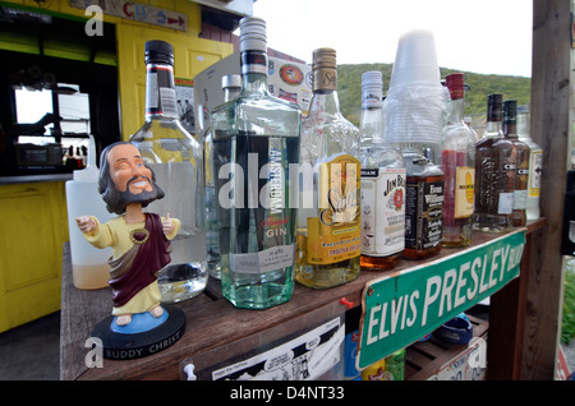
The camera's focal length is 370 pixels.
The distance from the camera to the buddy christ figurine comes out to 31.5 cm.
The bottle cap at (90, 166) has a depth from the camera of 42.7 cm.
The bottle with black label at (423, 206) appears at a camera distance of 53.1 cm.
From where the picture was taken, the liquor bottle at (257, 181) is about 36.9 cm away.
